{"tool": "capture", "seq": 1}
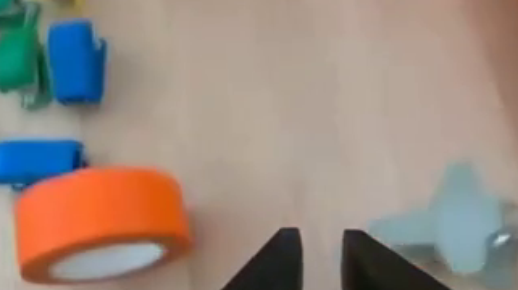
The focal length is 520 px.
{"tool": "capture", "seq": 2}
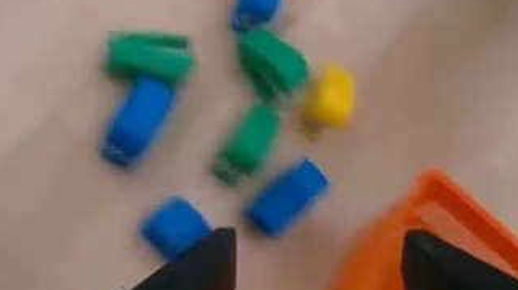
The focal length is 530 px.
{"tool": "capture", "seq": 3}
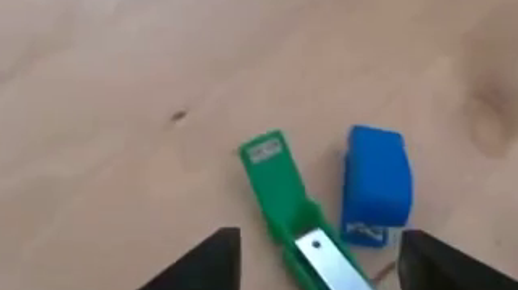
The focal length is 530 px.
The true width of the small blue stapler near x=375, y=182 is 21 mm.
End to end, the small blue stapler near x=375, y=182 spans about 39 mm.
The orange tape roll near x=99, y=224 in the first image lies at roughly 166 mm from the camera.
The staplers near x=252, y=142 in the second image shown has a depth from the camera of 232 mm.
